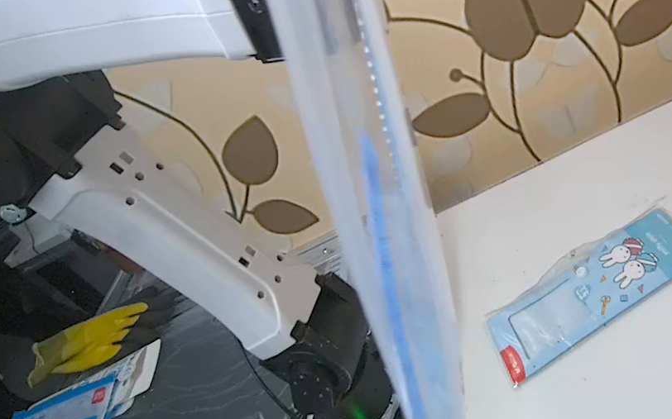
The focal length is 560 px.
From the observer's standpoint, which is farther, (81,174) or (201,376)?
(201,376)

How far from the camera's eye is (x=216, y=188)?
86.4 centimetres

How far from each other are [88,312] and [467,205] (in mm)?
763

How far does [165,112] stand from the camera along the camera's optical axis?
797 mm

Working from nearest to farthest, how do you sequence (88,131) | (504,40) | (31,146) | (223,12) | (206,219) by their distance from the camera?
(223,12) < (31,146) < (88,131) < (206,219) < (504,40)

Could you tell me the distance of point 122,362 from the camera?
931 mm

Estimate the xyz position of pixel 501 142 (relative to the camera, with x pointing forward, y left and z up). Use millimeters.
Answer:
(756, -236, 89)

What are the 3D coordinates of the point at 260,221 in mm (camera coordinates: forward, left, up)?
(892, 100, -13)

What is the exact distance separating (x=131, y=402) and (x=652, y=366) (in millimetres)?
678

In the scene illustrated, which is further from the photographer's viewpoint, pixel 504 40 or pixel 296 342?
pixel 504 40

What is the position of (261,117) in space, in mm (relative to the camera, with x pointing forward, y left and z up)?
(787, 89, 117)

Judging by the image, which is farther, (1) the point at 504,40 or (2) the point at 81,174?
(1) the point at 504,40

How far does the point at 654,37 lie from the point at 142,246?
629 millimetres

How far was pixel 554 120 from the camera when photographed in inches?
28.64

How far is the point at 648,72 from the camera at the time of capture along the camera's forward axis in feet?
2.21

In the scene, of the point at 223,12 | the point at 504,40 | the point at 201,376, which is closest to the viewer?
the point at 223,12

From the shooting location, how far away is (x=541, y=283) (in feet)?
1.77

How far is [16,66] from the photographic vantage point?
14.27 inches

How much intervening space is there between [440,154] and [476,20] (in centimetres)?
18.9

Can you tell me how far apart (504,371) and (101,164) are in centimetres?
37.0

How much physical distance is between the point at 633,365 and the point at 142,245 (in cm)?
39.5

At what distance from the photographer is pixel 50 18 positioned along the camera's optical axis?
0.34 metres

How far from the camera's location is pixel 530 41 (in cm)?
67.0
